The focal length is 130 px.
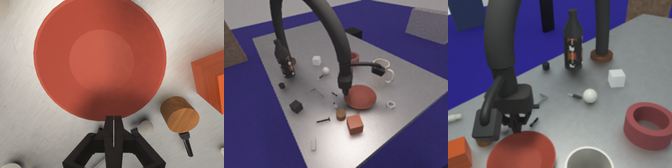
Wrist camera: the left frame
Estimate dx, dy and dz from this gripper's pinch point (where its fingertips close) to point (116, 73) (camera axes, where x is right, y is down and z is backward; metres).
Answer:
(0.004, -0.056, -0.016)

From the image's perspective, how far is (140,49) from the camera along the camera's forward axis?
0.499 feet

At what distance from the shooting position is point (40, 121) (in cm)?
20.8

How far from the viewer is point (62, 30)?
0.140m

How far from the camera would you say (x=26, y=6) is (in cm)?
14.3

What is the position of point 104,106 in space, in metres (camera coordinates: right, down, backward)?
(-0.010, 0.029, -0.179)

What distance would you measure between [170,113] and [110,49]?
0.108 meters

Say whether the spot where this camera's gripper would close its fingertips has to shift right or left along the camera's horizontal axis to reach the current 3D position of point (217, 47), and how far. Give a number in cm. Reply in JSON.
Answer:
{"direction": "right", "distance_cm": 12.3}

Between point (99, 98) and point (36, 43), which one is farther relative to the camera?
point (99, 98)

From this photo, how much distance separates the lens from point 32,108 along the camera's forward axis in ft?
0.648

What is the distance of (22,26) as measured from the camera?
5.97 inches

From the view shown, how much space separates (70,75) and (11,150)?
18.9 centimetres

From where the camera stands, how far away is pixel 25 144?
229mm

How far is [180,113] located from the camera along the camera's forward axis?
0.541 feet

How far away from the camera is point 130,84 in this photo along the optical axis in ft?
0.568

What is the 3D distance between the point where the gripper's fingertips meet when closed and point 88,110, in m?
0.041

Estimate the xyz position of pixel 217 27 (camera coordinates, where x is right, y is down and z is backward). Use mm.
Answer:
(117, -63, -150)

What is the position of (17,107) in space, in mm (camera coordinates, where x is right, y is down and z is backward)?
(-138, 35, -198)

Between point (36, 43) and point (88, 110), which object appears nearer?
point (36, 43)

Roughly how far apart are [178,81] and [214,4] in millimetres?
91

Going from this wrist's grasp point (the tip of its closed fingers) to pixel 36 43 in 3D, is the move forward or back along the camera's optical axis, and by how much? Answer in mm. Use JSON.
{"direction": "back", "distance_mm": 18}

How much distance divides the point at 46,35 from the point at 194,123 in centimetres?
20.0

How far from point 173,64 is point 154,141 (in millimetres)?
131

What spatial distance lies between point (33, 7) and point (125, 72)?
4.86 inches
